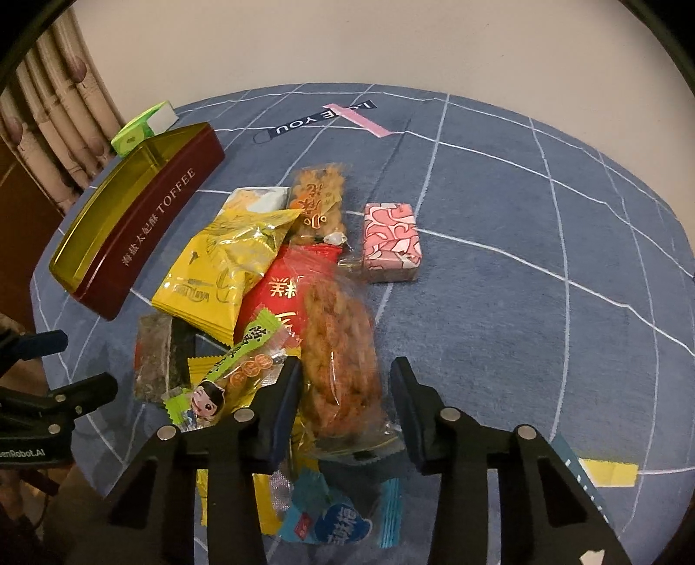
(1) how far away is the surface at (x=363, y=412) from the camera in this shot
Reply in plain English.
Solution: Looks like 101 mm.
(2) need distance the surface at (x=421, y=409) to the surface at (x=206, y=269)
Reply in plain English.
Solution: My estimate is 129 mm.
(3) How far is the surface at (x=206, y=269) from me, looking through this camera? Reply in plain English.
Solution: Depth: 137 mm.
(4) Do you think the surface at (x=405, y=134) or the surface at (x=421, y=409) is closer to the camera? Reply in plain English.
Solution: The surface at (x=421, y=409) is closer.
(5) What's the distance to the surface at (x=306, y=234) from the camera position? Reply in plain English.
Solution: Estimated at 163 mm.
